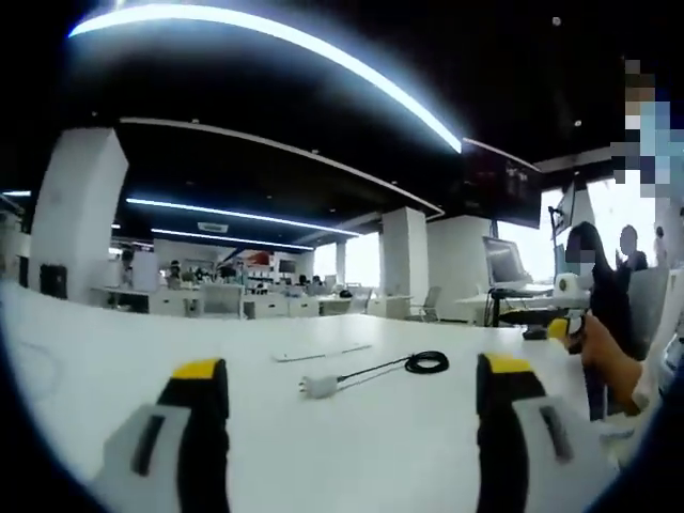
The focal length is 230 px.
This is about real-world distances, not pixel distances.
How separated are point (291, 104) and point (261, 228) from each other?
14.449ft

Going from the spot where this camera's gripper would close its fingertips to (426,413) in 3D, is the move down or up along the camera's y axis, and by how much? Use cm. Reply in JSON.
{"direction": "down", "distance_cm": 16.5}

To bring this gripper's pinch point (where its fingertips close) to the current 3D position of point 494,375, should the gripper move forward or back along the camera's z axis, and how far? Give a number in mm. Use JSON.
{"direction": "back", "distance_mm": 56}

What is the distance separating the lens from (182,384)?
63 mm

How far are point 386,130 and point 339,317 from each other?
8.129 ft

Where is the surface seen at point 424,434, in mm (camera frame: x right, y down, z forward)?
(90, 208, 190)

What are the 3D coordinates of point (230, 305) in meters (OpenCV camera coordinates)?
(-1.088, 0.458, 1.861)

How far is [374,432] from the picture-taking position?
207 millimetres

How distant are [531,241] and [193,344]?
5078mm

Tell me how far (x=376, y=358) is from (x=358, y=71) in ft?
6.20

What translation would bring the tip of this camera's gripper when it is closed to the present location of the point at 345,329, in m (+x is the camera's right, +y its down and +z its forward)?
(-0.005, 0.247, 0.752)

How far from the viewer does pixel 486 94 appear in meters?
1.66

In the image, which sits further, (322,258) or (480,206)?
(322,258)

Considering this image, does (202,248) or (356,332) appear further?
(202,248)

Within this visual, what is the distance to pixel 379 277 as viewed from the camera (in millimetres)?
5863

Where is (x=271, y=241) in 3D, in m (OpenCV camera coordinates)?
(-2.160, -0.420, 6.200)

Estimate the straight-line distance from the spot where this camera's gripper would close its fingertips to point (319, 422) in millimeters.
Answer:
195

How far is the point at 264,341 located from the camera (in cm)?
61.5

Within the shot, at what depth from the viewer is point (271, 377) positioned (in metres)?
0.36

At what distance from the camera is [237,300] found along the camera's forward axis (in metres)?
1.90

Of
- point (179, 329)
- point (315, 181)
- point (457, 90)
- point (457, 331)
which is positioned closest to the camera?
point (179, 329)

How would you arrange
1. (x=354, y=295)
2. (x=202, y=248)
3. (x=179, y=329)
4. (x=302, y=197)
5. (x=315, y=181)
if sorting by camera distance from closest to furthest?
(x=179, y=329) → (x=354, y=295) → (x=315, y=181) → (x=302, y=197) → (x=202, y=248)

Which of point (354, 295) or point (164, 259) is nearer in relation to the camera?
point (354, 295)

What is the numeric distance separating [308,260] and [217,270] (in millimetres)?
2719

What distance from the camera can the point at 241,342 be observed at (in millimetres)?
571

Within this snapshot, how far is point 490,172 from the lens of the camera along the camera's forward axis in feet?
2.71

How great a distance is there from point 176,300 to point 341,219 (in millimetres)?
4494
